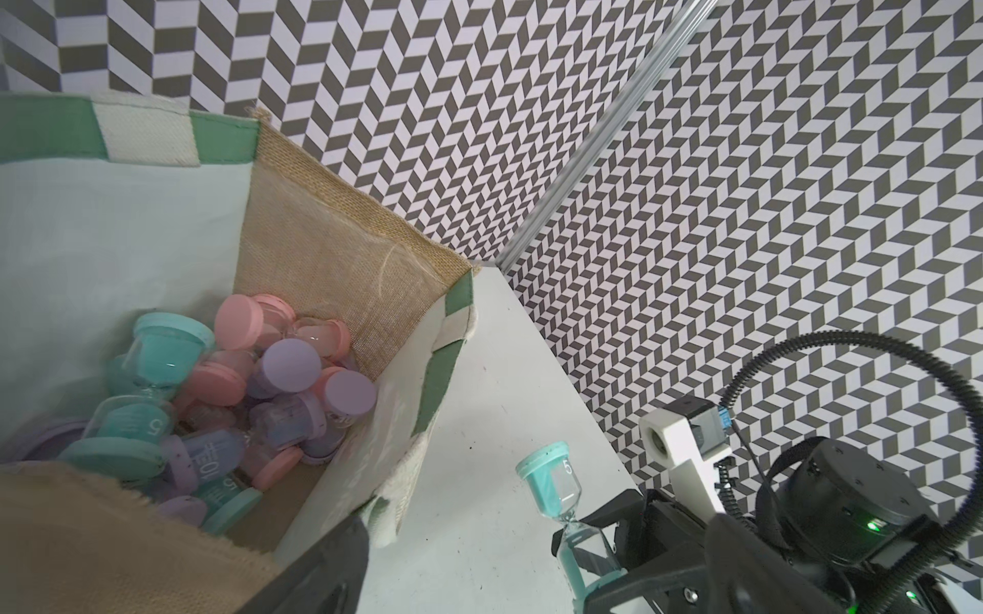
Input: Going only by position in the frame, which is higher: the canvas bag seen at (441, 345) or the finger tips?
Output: the canvas bag seen at (441, 345)
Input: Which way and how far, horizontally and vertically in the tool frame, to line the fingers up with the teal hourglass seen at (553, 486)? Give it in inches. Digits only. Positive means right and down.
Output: +1.2, +5.1
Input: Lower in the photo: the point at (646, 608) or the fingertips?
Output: the point at (646, 608)
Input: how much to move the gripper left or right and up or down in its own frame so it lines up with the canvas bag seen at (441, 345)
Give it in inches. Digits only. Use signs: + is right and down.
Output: -2.1, +1.9
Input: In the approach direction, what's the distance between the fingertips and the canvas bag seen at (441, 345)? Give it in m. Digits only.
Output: 0.166
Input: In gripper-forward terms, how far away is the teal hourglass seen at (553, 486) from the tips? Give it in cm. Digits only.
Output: 11.4
